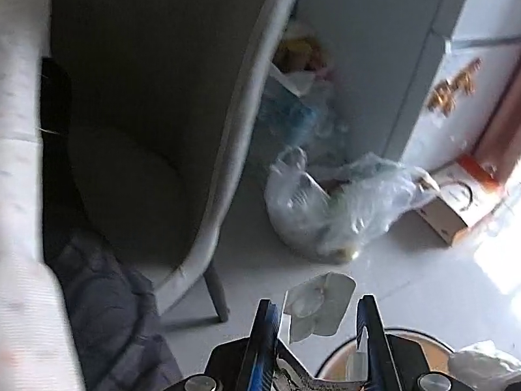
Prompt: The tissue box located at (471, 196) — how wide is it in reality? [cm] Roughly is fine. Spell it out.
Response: twenty centimetres

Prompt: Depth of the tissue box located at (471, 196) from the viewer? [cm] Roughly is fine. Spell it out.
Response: one hundred fifteen centimetres

